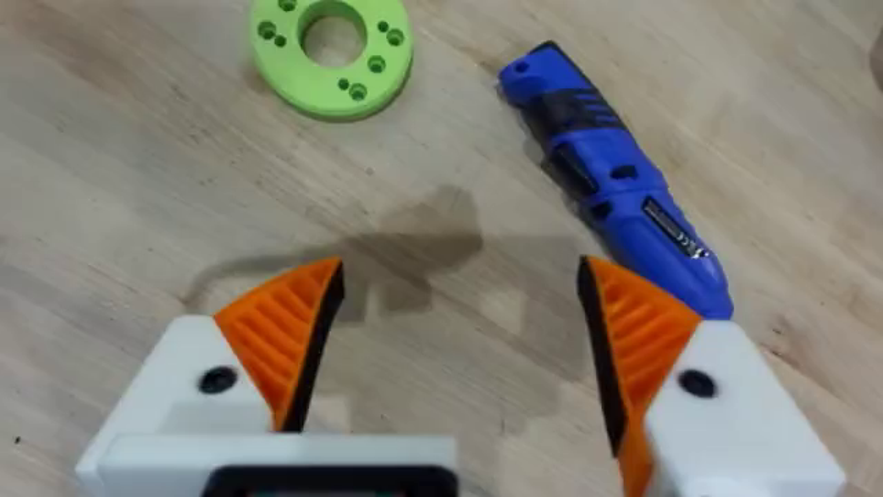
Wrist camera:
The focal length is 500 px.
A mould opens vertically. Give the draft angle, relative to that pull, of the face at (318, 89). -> around 89°
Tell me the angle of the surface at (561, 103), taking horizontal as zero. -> around 12°
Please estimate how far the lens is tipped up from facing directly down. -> around 10°
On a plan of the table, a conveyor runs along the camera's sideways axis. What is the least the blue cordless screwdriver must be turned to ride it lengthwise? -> around 54°
